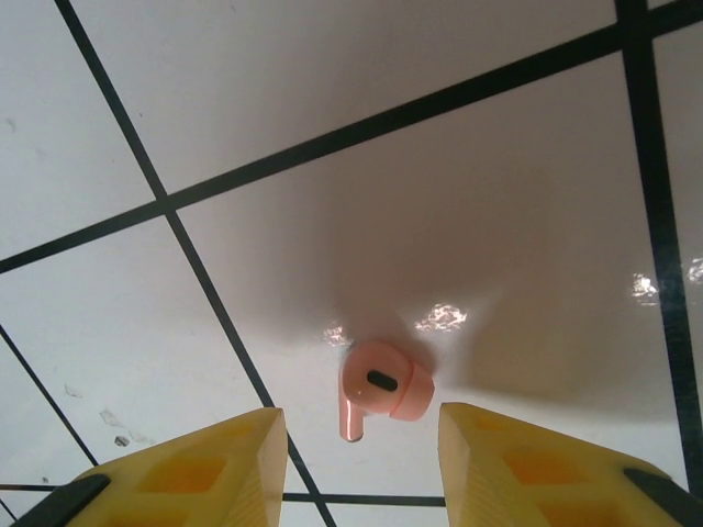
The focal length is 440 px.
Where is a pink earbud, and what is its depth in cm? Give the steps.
Position in the image: (381, 381)
Opposite edges: (339, 391), (433, 391)
Size in pixels = 433 − 339 = 94 px
True size ≈ 2.2 cm
Depth = focal length × true size / size in pixels = 440 × 2.2 / 94 = 10.3 cm
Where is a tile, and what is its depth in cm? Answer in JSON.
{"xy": [225, 82], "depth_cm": 8.8}
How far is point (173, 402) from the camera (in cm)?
14.0
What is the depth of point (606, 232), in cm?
7.7
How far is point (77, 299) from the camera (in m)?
0.134
